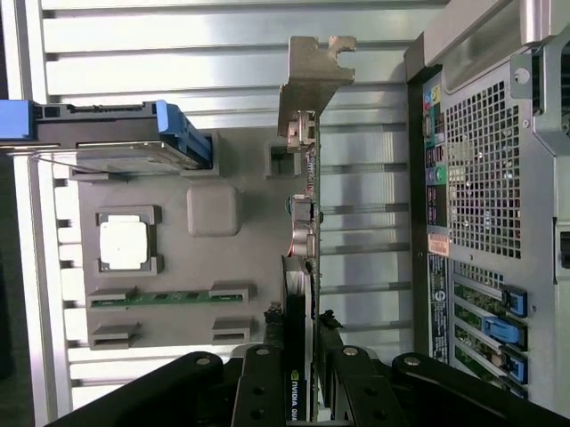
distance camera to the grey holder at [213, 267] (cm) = 34.0
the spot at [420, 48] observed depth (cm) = 29.8
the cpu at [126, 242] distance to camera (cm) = 31.9
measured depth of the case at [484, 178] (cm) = 24.1
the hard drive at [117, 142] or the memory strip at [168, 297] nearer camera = hard drive
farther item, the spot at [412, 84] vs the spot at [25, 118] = spot at [412, 84]
